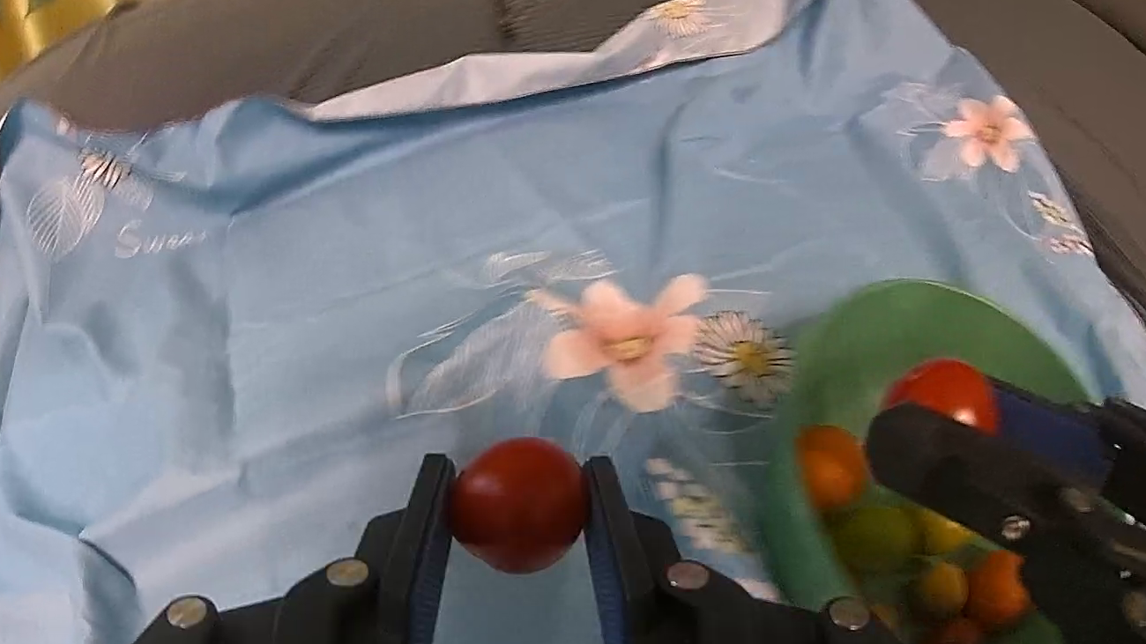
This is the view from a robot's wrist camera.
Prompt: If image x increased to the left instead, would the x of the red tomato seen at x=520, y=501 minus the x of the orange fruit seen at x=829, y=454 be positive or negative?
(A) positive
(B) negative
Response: (A)

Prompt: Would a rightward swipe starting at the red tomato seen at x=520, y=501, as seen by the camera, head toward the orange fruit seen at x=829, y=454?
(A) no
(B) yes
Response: (B)

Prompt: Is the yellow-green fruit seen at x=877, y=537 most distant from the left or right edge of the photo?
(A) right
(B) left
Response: (B)

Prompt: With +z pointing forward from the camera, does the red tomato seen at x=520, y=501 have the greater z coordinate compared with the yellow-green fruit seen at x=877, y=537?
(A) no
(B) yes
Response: (A)

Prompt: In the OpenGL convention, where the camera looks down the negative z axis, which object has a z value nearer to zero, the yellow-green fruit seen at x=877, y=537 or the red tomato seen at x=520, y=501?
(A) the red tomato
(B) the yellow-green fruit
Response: (A)

